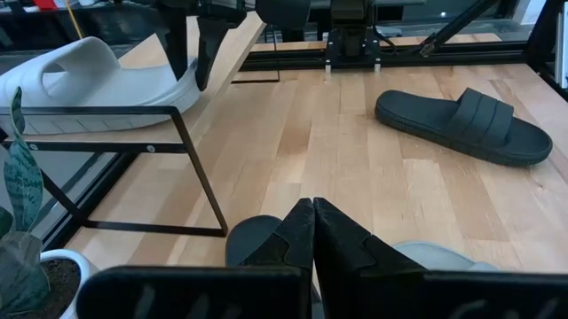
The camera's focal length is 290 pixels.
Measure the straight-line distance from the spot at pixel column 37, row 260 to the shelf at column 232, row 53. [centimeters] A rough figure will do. approx 31 cm
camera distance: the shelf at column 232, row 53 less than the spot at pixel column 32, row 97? No.
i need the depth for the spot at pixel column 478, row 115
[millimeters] Somewhere near 387 mm.
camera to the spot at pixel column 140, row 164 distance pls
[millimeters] Its depth is about 472 mm.
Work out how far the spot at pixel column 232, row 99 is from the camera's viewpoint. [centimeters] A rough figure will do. It's 60 cm away.
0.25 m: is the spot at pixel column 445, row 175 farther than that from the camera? Yes.
